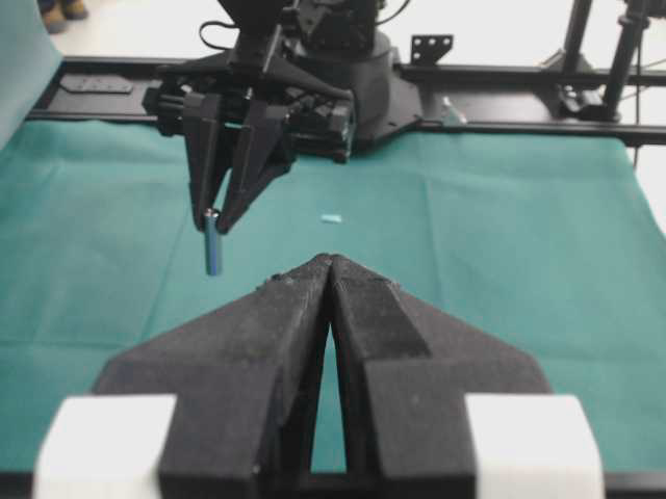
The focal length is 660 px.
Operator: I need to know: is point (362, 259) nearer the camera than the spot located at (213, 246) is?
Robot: No
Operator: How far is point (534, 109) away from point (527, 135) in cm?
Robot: 7.4 centimetres
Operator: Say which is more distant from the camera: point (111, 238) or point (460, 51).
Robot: Point (460, 51)
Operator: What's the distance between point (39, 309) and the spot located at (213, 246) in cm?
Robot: 21.1 centimetres
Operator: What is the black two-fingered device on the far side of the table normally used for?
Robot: It is used for grasping and holding objects.
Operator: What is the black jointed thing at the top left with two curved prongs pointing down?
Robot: A robotic gripper
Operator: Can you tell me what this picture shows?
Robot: A black robotic gripper holds a small blue object above a table covered with a teal cloth, while the camera's own dark gripper fingers with white patches fill the foreground.
